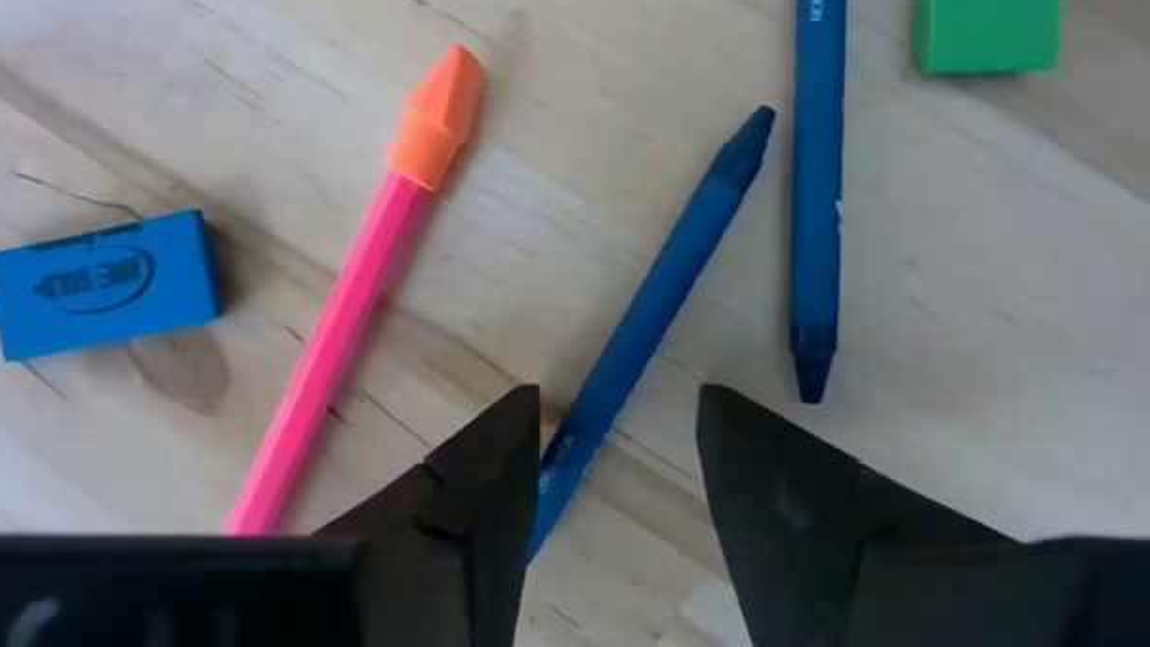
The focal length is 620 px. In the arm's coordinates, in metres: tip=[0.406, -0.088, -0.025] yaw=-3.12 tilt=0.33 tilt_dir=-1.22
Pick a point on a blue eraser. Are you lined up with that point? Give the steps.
Blue eraser: at (102, 283)
Where the gripper would land: (631, 417)
Gap right in the image ~ -0.087 m
Gap up in the image ~ 0.024 m
Image right, in the arm's axes = (cos(yaw), sin(yaw)) = (cos(-3.12), sin(-3.12)) = (-1.000, -0.022)
Image up, in the arm's axes = (-sin(yaw), cos(yaw)) = (0.022, -1.000)
Move = gap right * image right + gap up * image up = -0.087 * (-1.000, -0.022) + 0.024 * (0.022, -1.000) = (0.088, -0.022) m
New position = tip + move = (0.406, -0.088) + (0.088, -0.022) = (0.494, -0.110) m
Distance to move = sqrt(0.088**2 + (-0.022)**2) = 0.091 m
Lined up (within 0.02 m)? 0.091 >= 0.02, so no
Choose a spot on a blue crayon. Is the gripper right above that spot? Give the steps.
Blue crayon: at (651, 323)
Where the gripper would land: (631, 417)
Gap right in the image ~ 0.003 m
Gap up in the image ~ 0.017 m
Image right, in the arm's axes = (cos(yaw), sin(yaw)) = (cos(-3.12), sin(-3.12)) = (-1.000, -0.022)
Image up, in the arm's axes = (-sin(yaw), cos(yaw)) = (0.022, -1.000)
Move = gap right * image right + gap up * image up = 0.003 * (-1.000, -0.022) + 0.017 * (0.022, -1.000) = (-0.003, -0.017) m
New position = tip + move = (0.406, -0.088) + (-0.003, -0.017) = (0.403, -0.105) m
Distance to move = sqrt((-0.003)**2 + (-0.017)**2) = 0.017 m
Lined up (within 0.02 m)? 0.017 < 0.02, so yes
